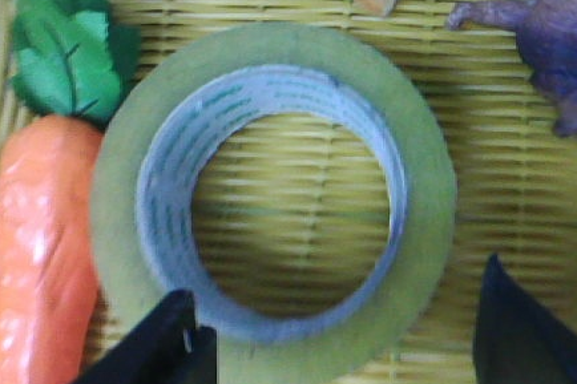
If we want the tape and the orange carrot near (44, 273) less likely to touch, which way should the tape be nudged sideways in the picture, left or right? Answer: right
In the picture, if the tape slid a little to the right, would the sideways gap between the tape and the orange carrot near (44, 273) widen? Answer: yes
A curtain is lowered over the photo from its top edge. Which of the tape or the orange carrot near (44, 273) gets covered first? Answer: the tape
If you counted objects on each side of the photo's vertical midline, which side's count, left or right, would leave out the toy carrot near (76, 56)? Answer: right
